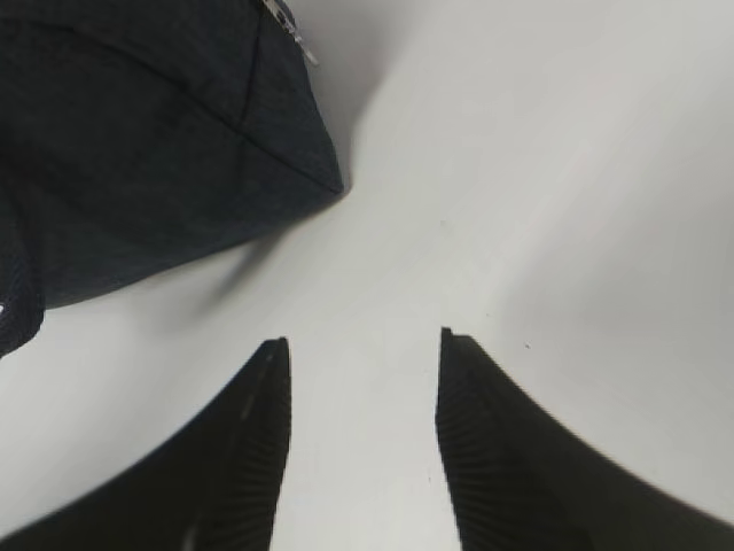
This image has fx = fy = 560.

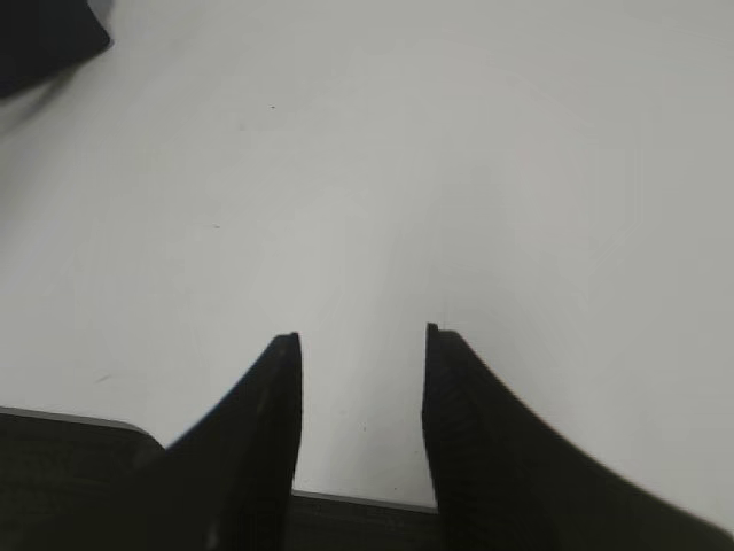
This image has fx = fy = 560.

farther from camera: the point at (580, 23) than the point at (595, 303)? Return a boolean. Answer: true
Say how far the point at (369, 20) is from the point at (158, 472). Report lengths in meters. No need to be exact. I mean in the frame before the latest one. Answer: 0.31
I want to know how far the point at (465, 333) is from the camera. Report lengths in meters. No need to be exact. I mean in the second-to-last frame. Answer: 0.27
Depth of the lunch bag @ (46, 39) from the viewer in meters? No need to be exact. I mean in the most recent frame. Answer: 0.46
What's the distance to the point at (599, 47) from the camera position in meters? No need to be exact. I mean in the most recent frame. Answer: 0.52
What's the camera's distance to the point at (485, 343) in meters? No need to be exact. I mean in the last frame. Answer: 0.36
